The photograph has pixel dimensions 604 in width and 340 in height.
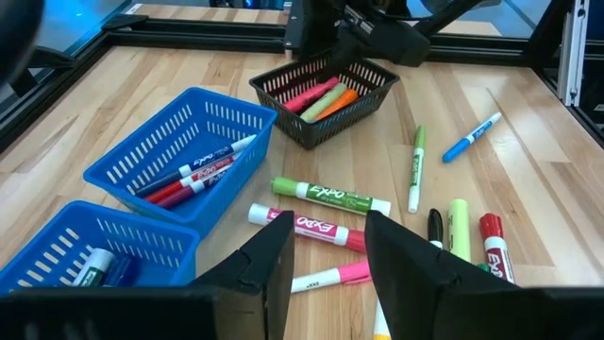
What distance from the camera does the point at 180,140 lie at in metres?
0.347

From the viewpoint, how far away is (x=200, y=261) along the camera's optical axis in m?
0.268

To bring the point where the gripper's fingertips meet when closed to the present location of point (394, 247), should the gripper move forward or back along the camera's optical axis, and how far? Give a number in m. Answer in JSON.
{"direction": "back", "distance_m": 0.030}

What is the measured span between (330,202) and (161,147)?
0.616ft

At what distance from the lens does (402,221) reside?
30.0 centimetres

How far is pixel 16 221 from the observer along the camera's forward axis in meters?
0.289

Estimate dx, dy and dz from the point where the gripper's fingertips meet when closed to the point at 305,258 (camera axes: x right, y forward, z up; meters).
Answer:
(-0.009, 0.163, -0.057)

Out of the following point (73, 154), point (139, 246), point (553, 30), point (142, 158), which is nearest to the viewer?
point (139, 246)

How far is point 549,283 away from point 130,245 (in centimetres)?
35.7

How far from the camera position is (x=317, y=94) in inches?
16.60

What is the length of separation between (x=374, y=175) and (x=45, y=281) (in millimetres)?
302

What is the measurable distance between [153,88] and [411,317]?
1.553ft

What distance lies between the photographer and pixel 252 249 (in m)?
0.074

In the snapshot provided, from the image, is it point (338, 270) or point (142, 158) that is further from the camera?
point (142, 158)

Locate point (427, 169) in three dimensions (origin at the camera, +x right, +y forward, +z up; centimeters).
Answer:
(14.1, 34.9, 0.4)

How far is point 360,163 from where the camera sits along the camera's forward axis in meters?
0.352

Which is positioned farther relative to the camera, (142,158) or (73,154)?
(73,154)

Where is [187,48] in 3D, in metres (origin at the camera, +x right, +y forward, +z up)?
(-0.202, 0.527, 0.215)

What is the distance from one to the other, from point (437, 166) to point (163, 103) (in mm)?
365

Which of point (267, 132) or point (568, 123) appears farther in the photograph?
point (568, 123)

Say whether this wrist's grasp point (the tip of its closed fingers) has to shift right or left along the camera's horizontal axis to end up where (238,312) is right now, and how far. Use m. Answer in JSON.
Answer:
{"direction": "left", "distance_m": 0.019}

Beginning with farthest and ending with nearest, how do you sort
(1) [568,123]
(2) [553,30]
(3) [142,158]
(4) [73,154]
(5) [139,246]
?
1. (2) [553,30]
2. (1) [568,123]
3. (4) [73,154]
4. (3) [142,158]
5. (5) [139,246]

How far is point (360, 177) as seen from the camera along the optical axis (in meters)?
0.339

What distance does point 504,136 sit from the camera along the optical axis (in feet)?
1.283

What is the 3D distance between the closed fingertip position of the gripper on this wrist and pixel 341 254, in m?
0.176

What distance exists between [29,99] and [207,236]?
0.327m

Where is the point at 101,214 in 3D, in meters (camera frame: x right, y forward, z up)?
(-0.158, 0.236, -0.033)
